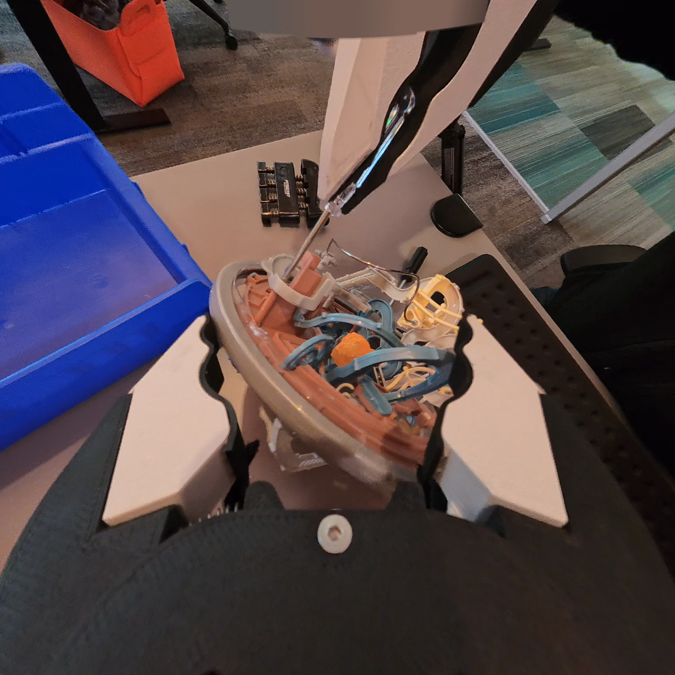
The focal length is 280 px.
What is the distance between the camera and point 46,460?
0.22m

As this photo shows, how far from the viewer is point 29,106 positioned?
220mm

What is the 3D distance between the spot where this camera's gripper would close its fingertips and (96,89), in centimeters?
185.5

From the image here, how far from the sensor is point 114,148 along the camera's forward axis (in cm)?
117.2

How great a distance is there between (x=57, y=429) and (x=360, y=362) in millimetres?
261

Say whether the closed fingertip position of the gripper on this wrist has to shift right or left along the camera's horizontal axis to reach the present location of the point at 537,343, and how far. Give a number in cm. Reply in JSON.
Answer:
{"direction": "right", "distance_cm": 23.1}

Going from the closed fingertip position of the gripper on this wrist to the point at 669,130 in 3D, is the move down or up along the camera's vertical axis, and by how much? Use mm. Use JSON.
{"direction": "up", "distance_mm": 795}

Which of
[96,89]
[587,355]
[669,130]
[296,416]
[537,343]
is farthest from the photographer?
[96,89]

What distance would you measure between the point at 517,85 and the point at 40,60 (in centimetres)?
275.2

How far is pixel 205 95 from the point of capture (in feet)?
4.47

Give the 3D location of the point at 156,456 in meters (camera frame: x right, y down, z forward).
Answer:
(-0.042, 0.028, 0.066)

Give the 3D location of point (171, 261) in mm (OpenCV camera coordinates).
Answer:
(-141, -65, 240)

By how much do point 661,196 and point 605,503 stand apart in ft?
9.93

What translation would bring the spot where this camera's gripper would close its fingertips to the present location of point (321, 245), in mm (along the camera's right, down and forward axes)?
(-19, -93, 183)

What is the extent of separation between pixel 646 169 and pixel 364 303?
307.8 cm

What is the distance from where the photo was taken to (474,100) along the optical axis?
116 mm

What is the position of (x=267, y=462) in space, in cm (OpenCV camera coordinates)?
(-6.2, 11.1, 25.1)

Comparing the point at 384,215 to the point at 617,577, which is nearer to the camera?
the point at 617,577

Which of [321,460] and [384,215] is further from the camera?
[384,215]

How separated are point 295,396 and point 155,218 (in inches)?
9.17

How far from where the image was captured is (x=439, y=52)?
10.4 centimetres

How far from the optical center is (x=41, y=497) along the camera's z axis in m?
0.21

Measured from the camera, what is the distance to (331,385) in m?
0.12

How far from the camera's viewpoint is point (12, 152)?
23.1cm

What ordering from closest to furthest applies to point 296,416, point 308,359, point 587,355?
point 296,416 < point 308,359 < point 587,355

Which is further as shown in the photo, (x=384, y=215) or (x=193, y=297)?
(x=384, y=215)

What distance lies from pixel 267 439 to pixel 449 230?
1.115 ft
